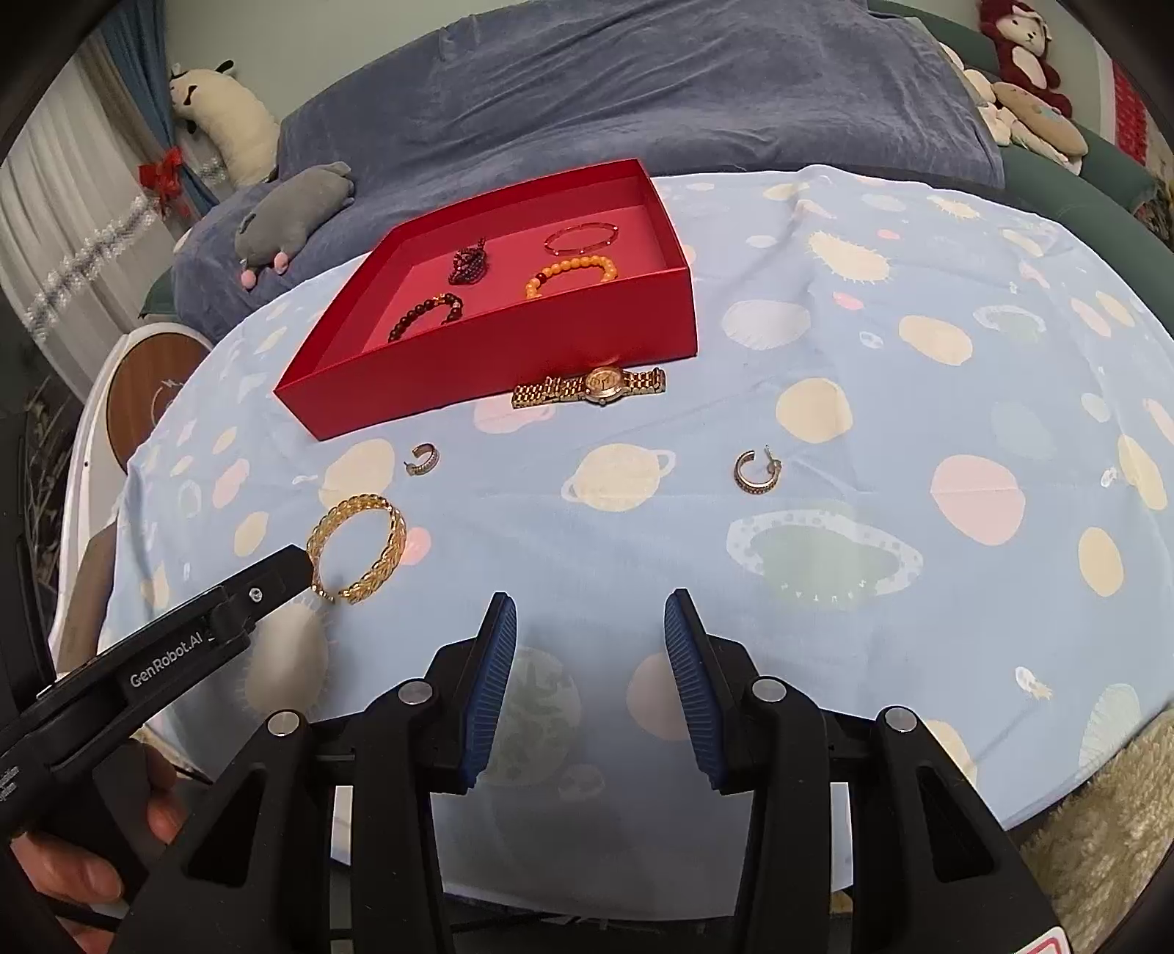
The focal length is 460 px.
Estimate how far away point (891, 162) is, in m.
0.62
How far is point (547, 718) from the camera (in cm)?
13.5
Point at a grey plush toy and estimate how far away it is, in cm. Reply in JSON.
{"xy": [287, 216], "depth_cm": 84.4}
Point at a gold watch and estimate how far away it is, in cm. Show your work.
Pixel: (609, 382)
Edge pixels: (512, 402), (664, 374)
Apparent size = sqrt((664 - 512)^2 + (402 - 374)^2) = 155 px
Physical size ≈ 7.6 cm
Depth = focal length * physical size / apparent size = 460 * 7.6 / 155 = 22.6 cm
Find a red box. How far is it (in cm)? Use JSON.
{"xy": [352, 379], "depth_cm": 21.8}
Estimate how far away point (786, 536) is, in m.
0.15
